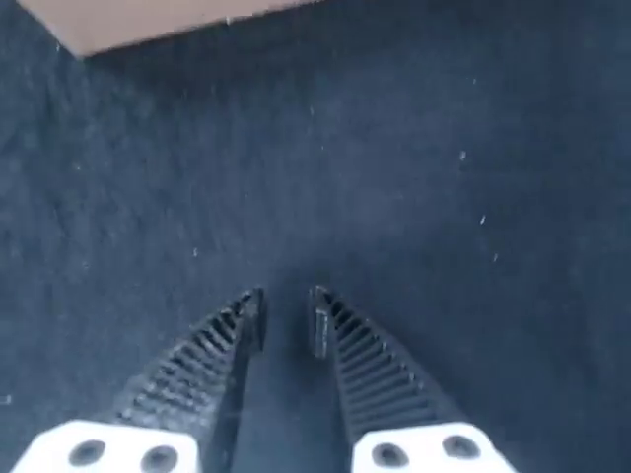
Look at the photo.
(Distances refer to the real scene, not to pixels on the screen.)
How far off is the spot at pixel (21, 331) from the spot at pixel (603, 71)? 20.4 cm
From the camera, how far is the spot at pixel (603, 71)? 14.6 cm
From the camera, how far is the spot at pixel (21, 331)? 14.1 cm
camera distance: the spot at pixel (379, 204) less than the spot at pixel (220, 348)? No
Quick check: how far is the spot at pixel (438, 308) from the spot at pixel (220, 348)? 7.0 cm
